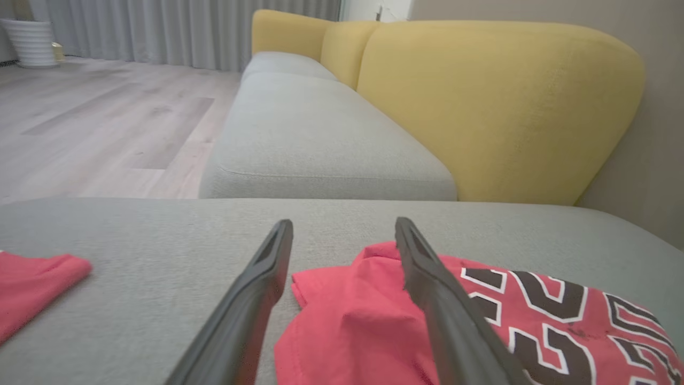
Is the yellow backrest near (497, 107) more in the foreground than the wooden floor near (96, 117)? Yes.
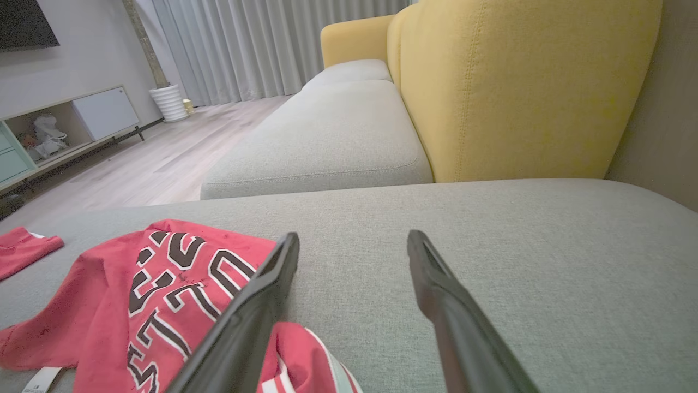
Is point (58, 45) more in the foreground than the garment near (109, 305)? No.
